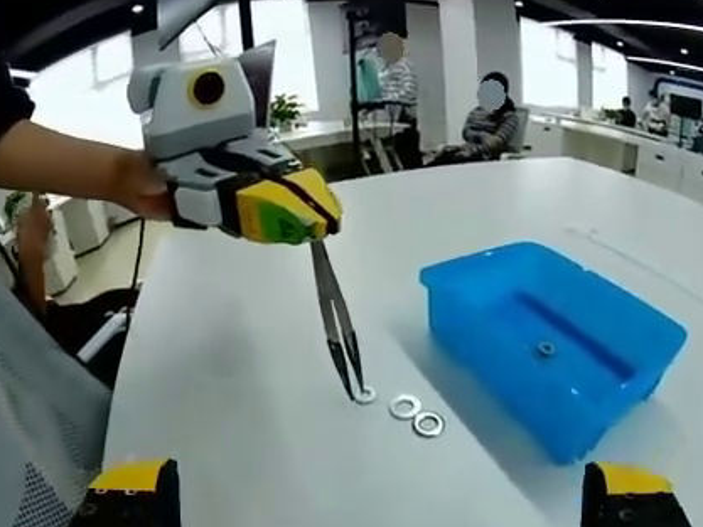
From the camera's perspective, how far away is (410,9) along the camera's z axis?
3836 millimetres

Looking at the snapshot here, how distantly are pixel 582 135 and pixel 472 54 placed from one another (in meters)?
1.77

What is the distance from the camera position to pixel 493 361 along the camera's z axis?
195 mm

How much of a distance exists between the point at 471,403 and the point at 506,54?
15.296ft

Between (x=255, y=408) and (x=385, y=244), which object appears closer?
(x=255, y=408)

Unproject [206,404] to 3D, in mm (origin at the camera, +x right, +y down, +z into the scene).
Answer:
(-106, 97, 225)

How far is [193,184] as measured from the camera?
0.18m

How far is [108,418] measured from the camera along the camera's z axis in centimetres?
22.9

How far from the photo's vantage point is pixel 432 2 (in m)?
3.83

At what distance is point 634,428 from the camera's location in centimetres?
15.1

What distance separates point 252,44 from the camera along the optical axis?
0.81 meters

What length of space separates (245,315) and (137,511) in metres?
0.27

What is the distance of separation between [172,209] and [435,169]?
71.3 cm

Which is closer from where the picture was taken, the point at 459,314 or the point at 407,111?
the point at 459,314

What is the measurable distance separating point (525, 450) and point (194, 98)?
0.957 feet

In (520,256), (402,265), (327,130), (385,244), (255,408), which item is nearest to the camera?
(255,408)

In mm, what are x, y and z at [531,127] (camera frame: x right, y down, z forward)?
(1620, -1320, 2831)

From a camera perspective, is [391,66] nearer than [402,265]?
No

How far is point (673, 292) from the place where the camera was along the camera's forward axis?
0.27 m

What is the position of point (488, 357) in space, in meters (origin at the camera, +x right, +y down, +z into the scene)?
(0.083, 0.057, 0.200)

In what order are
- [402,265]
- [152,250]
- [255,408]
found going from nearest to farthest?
[255,408] → [402,265] → [152,250]

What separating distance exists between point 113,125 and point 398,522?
480.2cm

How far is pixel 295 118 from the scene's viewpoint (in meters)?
3.02
